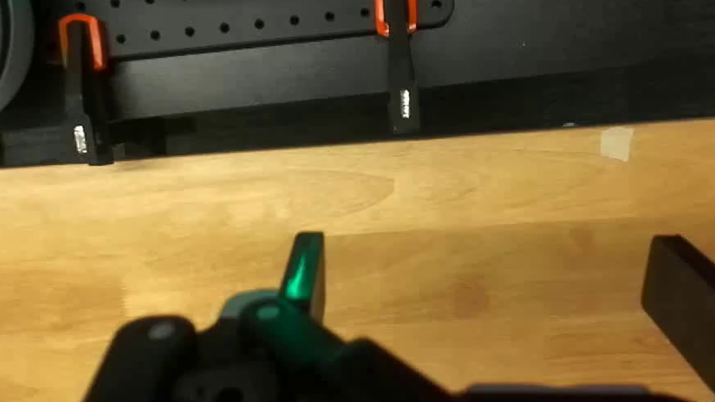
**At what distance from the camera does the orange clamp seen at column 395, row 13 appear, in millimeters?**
Roughly 424mm.

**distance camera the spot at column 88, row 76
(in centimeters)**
I'd estimate 44cm.

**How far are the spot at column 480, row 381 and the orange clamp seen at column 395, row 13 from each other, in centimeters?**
Close to 30cm.

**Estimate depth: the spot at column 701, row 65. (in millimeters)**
Around 1184mm.

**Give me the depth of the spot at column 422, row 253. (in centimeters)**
Somewhere near 48cm.

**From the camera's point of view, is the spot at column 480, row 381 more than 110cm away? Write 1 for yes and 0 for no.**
0

